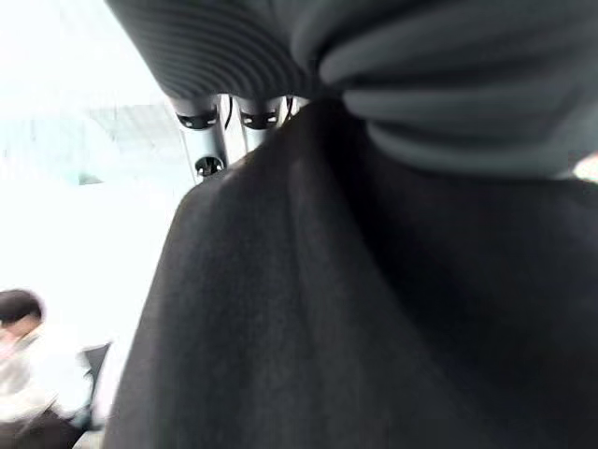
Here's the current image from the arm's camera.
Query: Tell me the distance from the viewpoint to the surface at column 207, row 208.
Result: 6.1 centimetres
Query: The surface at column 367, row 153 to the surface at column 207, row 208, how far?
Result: 3.6 centimetres
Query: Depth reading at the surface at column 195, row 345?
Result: 4.8 centimetres
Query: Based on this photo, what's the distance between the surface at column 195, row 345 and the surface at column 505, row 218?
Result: 5.9 centimetres
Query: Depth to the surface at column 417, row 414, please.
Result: 4.0 centimetres
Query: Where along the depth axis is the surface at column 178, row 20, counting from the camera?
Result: 5.6 centimetres
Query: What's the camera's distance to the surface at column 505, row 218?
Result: 5.4 centimetres
